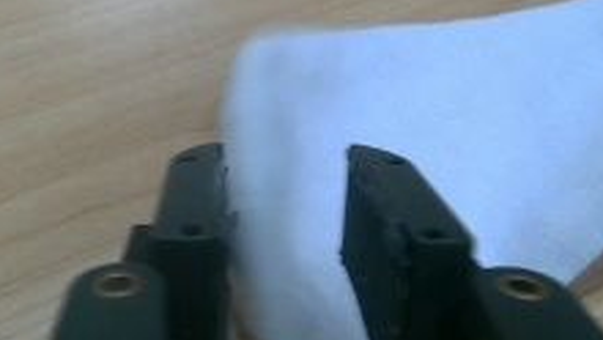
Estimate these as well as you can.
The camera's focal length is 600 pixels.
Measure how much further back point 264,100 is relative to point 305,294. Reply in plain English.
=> Point 264,100 is 3.2 centimeters farther back.
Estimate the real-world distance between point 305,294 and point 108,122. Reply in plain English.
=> Estimated: 6.7 centimeters.
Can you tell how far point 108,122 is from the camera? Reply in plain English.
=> It's 13.9 centimeters away.
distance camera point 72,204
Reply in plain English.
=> Around 12.7 centimeters.
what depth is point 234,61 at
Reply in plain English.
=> The camera is 15.2 centimeters from point 234,61.
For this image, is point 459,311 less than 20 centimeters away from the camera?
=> yep
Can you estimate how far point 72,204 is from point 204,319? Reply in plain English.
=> That's roughly 6.3 centimeters.
